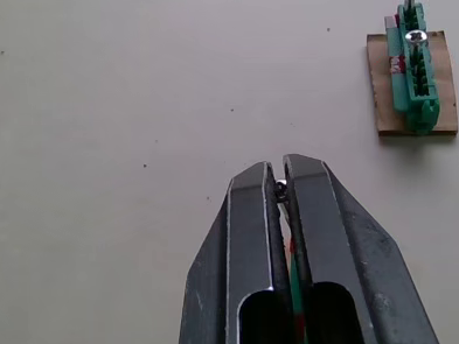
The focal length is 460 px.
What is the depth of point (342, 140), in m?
0.16
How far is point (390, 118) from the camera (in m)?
0.15
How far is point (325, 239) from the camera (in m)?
0.07
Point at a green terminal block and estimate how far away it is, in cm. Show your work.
Location: (412, 71)
Edge pixels: (390, 64), (431, 57)
Size in the image = sqrt((431 - 390)^2 + (64 - 57)^2) = 42 px
Actual size: about 1.3 cm
Distance from the camera = focal length * actual size / size in the image = 460 * 1.3 / 42 = 14.2 cm
